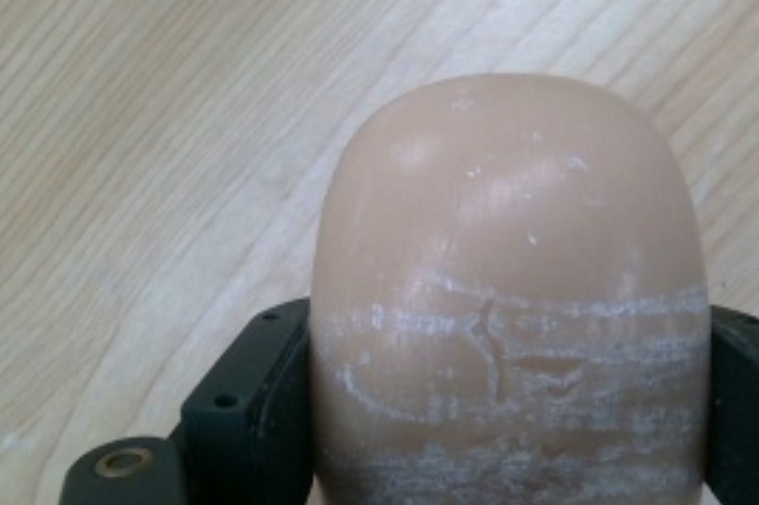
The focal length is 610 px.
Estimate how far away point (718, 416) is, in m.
0.080
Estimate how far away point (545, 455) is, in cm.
7.0
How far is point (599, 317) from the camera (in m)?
0.068
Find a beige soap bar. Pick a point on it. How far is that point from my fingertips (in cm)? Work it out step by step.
Where the fingertips would meet: at (495, 346), depth ≈ 11.2 cm
Beige soap bar: at (512, 311), depth ≈ 6.8 cm
Ahead = object depth − fingertip depth = 6.8 − 11.2 = -4.4 cm
Right of the fingertips ≈ -0.2 cm
Down from the fingertips ≈ -0.5 cm
Straight-line distance = √(ahead² + right² + down²) = √((-4.4)² + (-0.2)² + (-0.5)²) = 4.4 cm
